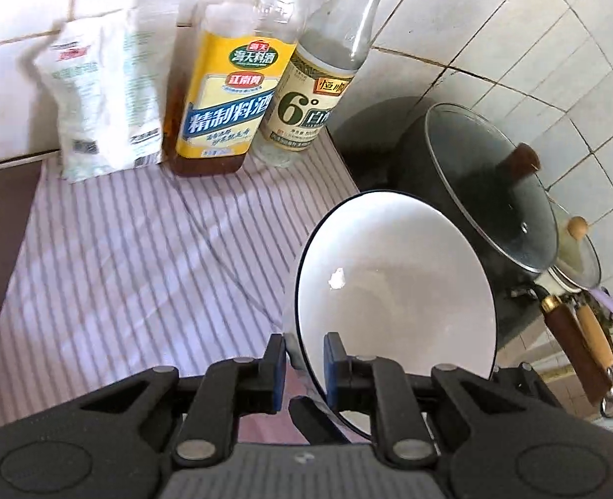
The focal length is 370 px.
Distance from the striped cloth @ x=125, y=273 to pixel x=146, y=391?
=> ~22.7 centimeters
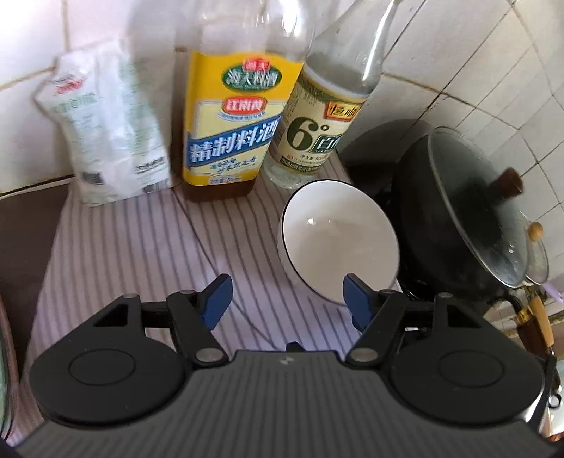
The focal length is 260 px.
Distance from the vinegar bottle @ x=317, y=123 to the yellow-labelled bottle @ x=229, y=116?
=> ~7.9 centimeters
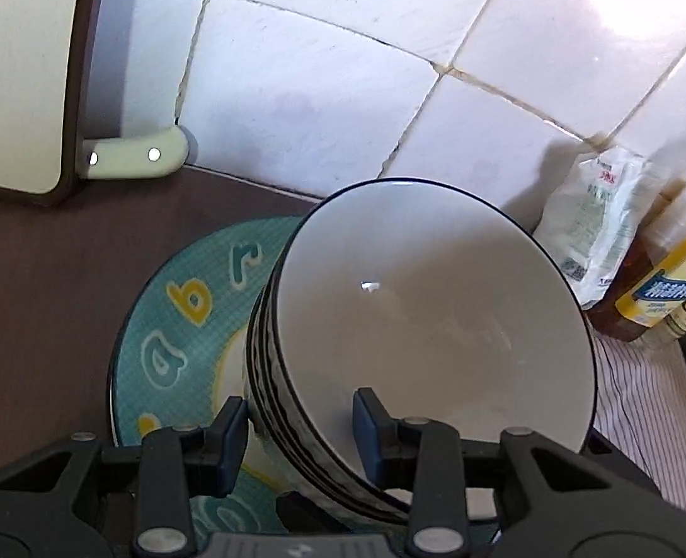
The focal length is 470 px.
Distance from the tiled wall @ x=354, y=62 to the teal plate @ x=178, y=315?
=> ~18.2 centimeters
